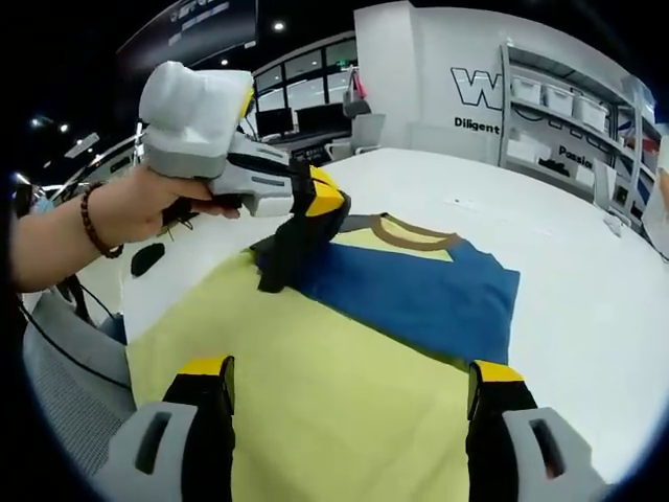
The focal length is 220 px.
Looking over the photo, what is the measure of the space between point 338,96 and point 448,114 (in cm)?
190.4

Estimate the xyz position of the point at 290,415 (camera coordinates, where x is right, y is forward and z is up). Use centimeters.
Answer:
(-4.3, 13.1, -11.5)

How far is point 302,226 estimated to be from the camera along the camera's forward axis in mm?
210

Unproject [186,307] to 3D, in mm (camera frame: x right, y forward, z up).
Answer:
(-207, 224, -60)

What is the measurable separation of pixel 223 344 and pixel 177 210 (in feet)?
0.44

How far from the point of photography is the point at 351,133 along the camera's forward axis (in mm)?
2225

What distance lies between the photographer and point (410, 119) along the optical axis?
201.1 centimetres

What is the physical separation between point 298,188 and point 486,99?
105.21 inches

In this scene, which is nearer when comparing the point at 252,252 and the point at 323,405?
the point at 323,405

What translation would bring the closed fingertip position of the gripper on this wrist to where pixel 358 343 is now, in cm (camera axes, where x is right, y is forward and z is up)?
(-0.2, 5.5, -1.6)

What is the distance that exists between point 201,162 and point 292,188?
7.7 centimetres

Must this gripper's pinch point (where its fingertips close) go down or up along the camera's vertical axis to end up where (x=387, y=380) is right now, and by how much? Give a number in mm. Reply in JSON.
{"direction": "down", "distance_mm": 37}

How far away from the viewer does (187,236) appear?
0.40 metres

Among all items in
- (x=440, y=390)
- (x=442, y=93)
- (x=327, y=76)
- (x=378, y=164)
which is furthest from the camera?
(x=327, y=76)

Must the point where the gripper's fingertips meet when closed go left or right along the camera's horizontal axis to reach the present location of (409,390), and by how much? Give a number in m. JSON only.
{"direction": "right", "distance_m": 0.036}

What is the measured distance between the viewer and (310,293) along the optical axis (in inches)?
9.18

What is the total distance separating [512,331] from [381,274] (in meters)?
0.16

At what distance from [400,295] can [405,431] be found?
133 mm

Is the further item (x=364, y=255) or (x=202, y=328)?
(x=364, y=255)

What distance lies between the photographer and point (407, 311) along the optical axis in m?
0.20

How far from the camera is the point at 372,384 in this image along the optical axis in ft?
0.49

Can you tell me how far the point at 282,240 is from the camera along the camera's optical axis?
216 mm

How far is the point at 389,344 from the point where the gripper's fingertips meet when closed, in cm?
5.9

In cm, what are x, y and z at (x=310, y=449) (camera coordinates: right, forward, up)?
(-2.5, 11.0, -12.9)

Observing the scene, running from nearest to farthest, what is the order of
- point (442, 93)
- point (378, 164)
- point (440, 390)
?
point (440, 390) → point (378, 164) → point (442, 93)

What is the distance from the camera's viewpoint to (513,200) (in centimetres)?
43.4

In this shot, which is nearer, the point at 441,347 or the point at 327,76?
the point at 441,347
